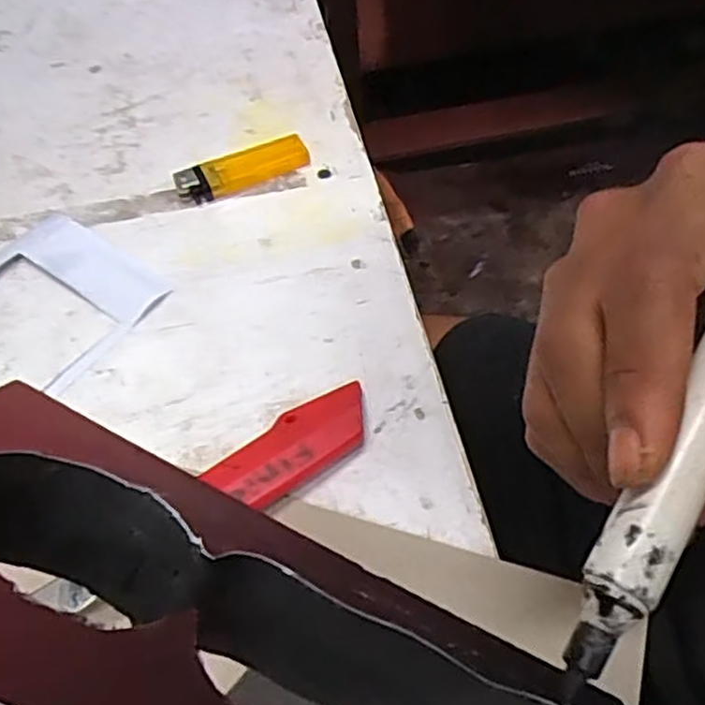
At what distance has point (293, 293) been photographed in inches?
16.17

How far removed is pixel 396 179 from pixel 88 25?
0.995m

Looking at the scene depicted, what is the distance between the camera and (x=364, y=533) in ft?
1.076

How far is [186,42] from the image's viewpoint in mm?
570

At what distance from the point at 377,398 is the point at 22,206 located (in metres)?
0.269

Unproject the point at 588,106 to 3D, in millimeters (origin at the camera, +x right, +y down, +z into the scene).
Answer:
(374, -390, 1162)

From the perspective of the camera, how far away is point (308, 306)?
15.92 inches

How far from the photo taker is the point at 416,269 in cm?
136.0

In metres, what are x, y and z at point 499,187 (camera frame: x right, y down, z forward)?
(0.300, -0.336, 1.503)

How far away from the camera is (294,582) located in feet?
0.451

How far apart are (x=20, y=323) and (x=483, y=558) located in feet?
0.911

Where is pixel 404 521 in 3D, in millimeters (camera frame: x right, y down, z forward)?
(24, 75, 332)

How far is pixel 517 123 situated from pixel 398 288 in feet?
2.692

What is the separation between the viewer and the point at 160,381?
38.3cm

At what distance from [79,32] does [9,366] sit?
1.081 feet

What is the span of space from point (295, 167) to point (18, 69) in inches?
10.15

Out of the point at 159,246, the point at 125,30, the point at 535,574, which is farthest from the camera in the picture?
the point at 125,30

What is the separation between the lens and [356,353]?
384 millimetres

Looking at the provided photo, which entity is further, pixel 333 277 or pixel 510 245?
pixel 510 245

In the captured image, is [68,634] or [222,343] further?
[222,343]

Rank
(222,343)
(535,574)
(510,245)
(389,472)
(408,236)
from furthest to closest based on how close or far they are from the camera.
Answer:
1. (510,245)
2. (408,236)
3. (222,343)
4. (389,472)
5. (535,574)

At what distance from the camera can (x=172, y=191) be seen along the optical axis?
46.3 centimetres

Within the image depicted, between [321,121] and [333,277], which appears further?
[321,121]
